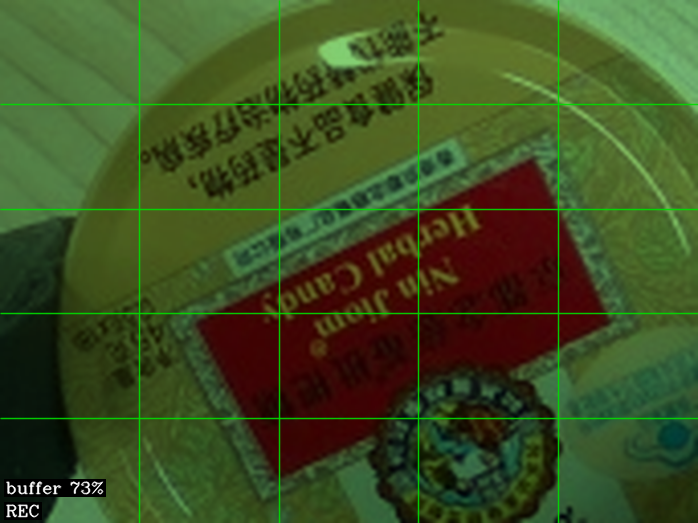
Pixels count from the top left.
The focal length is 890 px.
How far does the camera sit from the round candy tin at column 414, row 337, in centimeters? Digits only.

8.1

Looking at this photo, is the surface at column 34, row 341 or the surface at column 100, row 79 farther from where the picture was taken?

surface at column 100, row 79

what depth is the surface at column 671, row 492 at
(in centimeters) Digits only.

8.4

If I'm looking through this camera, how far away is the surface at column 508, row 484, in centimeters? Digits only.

8.3

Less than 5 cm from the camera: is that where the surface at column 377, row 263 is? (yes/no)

no

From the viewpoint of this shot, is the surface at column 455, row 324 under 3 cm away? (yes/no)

no

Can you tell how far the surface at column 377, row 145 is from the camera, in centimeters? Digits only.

7.8

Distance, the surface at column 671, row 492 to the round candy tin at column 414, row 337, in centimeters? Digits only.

2.8

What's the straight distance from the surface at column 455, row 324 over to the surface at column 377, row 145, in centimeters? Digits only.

1.8

